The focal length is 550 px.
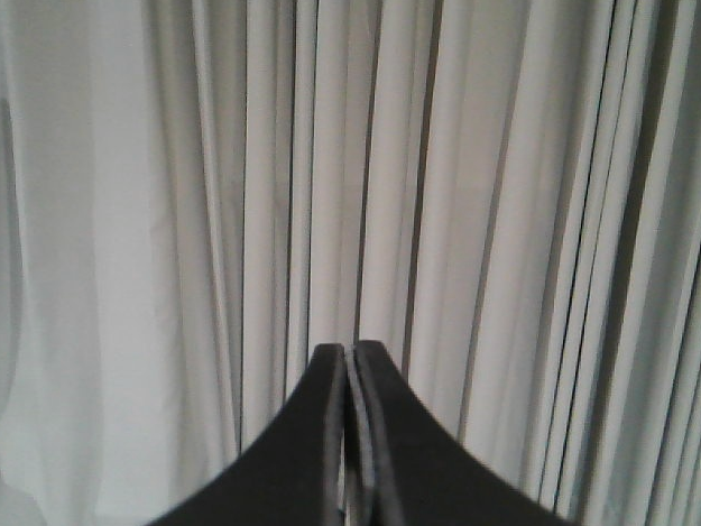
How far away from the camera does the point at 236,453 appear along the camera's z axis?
1.25 m

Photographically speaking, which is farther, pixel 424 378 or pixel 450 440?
pixel 424 378

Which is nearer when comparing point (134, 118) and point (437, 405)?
point (134, 118)

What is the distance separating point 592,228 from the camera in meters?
1.07

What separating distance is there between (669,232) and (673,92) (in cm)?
26.3

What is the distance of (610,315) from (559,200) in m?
0.26

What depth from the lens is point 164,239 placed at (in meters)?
1.02

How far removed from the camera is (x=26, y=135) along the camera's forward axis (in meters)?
0.94

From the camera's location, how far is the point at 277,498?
66 mm

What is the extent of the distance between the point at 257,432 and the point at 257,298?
313 millimetres

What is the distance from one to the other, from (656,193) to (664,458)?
57.4cm

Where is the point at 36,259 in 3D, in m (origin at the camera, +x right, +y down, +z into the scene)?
(-0.554, -0.006, 0.991)

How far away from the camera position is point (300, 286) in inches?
44.29

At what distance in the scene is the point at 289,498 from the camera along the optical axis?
0.07 m

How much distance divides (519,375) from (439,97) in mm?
607

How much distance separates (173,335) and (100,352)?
140mm

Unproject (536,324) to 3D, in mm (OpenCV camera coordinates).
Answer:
(388, 128, 1172)

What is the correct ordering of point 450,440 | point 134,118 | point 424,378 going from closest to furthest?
point 450,440
point 134,118
point 424,378

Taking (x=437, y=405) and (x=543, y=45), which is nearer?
(x=543, y=45)

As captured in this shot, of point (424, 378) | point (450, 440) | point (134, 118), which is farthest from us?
point (424, 378)

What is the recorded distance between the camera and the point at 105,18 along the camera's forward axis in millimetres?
918

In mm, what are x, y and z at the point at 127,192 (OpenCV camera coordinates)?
(-399, -127, 999)

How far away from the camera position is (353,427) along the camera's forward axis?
0.10 metres
